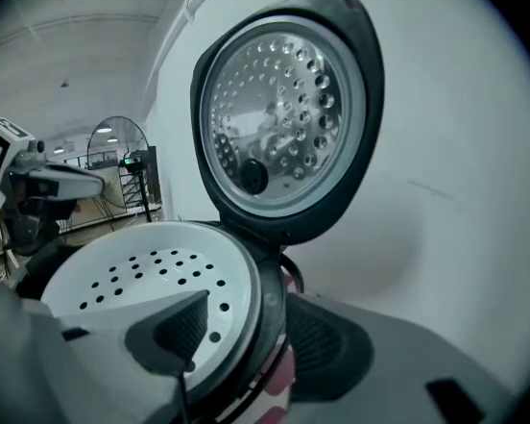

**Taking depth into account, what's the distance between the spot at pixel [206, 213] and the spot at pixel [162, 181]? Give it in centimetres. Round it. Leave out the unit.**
124

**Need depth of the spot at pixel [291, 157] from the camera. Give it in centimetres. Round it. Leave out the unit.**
14

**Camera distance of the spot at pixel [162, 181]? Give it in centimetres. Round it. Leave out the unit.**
146

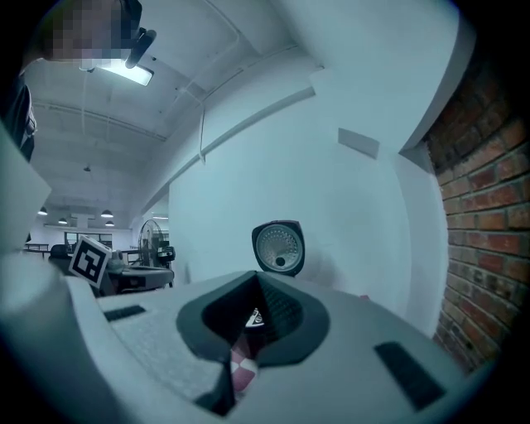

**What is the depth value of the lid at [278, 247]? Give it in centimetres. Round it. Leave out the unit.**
58

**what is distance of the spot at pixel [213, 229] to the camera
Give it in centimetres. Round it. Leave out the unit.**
109

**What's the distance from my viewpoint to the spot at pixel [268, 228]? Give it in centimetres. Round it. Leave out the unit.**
59

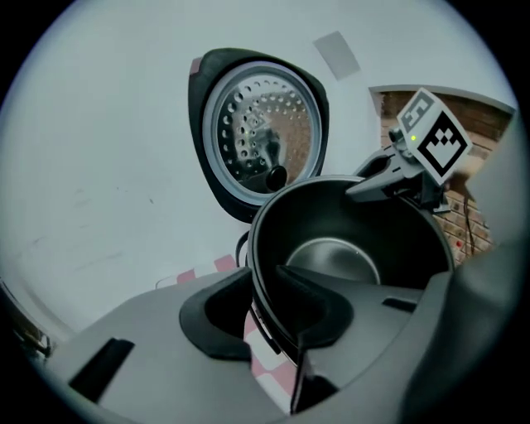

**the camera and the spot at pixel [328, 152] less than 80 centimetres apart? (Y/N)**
Y

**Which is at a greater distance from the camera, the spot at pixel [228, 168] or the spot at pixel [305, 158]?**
spot at pixel [305, 158]

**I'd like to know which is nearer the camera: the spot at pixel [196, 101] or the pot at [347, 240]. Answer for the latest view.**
spot at pixel [196, 101]

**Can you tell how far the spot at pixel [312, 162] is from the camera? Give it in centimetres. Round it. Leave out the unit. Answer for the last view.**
25

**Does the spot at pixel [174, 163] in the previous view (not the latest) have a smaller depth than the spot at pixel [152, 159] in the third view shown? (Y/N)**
N

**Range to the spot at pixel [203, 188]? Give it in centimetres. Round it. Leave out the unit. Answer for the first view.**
67

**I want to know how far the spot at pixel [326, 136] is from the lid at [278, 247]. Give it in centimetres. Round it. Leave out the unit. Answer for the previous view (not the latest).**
71

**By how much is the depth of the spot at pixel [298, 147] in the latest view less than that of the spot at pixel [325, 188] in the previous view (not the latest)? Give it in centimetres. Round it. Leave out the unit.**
43

